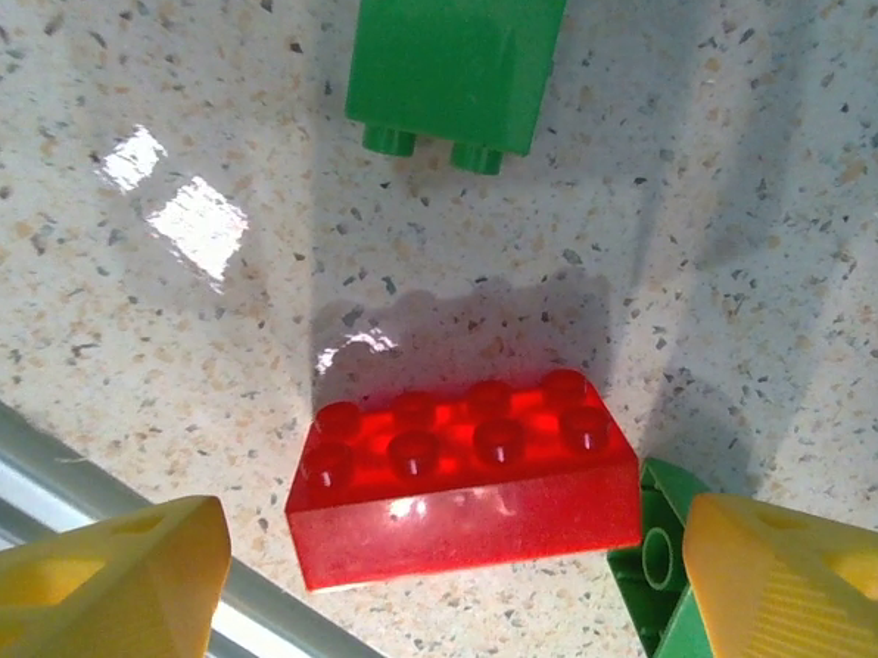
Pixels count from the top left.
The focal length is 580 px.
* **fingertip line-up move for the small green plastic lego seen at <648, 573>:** Right by 0.04 metres, down by 0.04 metres.
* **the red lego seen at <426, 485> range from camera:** 0.11 metres.
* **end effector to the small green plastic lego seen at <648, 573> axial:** 0.02 metres.
